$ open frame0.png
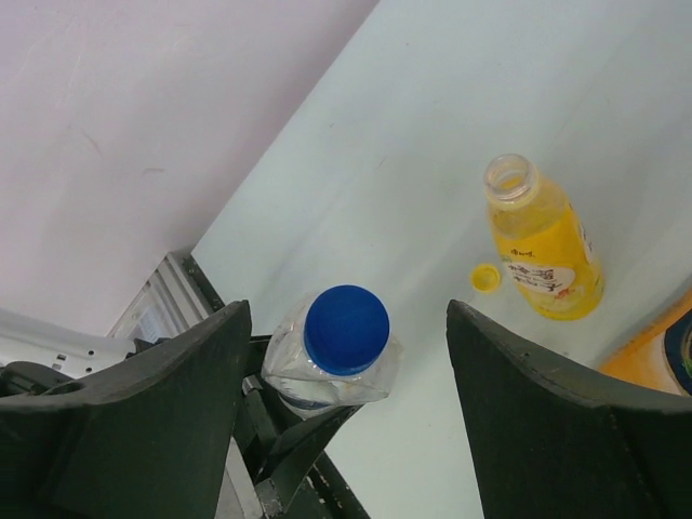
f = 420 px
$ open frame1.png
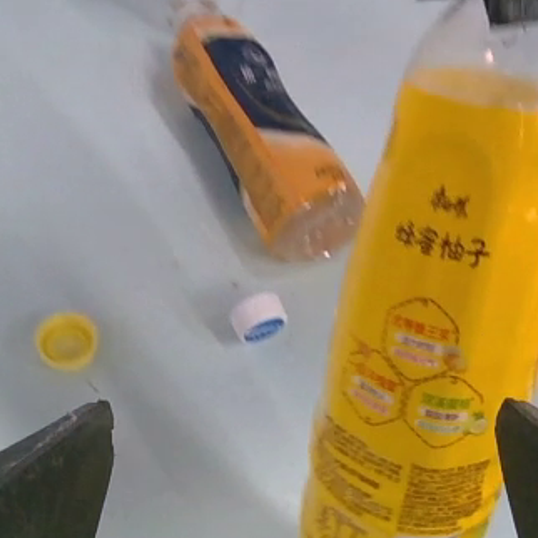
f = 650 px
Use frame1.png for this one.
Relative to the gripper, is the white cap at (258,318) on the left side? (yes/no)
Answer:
yes
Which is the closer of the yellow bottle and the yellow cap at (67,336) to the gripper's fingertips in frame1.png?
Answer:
the yellow bottle
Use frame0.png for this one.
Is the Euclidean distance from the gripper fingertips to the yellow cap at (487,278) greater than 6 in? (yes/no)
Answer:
yes
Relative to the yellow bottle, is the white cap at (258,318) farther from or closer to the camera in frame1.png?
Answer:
farther
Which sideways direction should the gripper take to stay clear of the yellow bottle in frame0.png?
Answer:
left
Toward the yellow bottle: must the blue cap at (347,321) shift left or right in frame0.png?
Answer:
right
